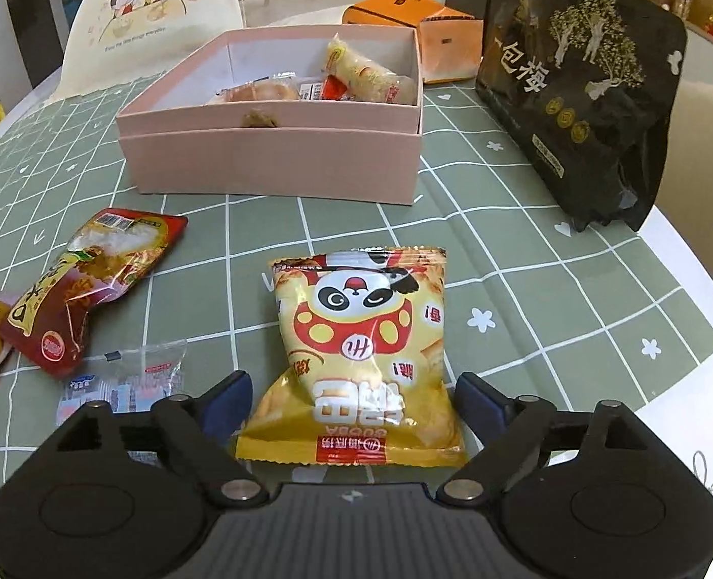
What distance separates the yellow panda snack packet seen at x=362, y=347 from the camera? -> 13.3 cm.
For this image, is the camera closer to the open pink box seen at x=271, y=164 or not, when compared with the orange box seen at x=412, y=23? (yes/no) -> Yes.
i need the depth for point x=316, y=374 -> 12.6 cm.
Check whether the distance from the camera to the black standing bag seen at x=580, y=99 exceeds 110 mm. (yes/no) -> Yes.
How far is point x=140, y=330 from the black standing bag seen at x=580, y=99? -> 28.8 cm.
